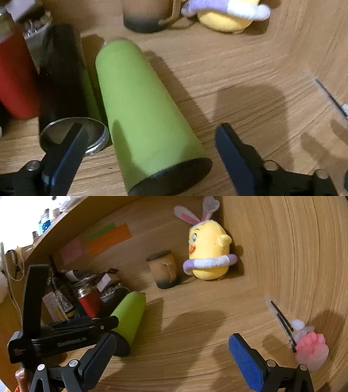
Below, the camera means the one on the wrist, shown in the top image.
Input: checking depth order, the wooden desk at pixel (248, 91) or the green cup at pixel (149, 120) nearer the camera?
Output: The green cup, it seems.
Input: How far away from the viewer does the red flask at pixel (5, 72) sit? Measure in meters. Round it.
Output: The depth is 0.15 m.
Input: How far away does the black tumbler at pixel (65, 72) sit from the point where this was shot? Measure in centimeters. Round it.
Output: 18 cm, roughly.
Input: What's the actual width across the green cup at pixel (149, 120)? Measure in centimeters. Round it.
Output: roughly 6 cm
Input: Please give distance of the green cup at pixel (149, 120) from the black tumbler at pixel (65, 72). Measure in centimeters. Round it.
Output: Around 10 cm, point to point.
